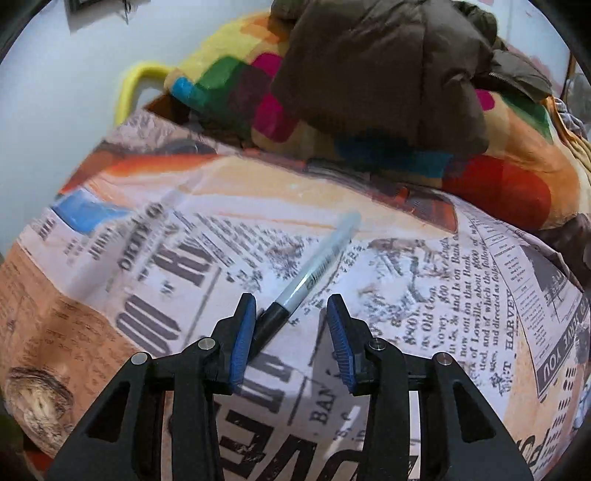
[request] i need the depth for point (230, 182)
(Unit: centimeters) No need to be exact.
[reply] around 19 centimeters
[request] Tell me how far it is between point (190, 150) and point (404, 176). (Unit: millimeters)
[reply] around 315 millimeters
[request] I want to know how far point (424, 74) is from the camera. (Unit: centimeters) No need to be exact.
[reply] around 9 centimeters
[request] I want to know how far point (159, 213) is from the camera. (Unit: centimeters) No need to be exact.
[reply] around 18 centimeters
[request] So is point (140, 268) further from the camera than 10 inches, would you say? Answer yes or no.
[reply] no
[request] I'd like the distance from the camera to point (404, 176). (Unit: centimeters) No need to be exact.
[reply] around 23 centimeters
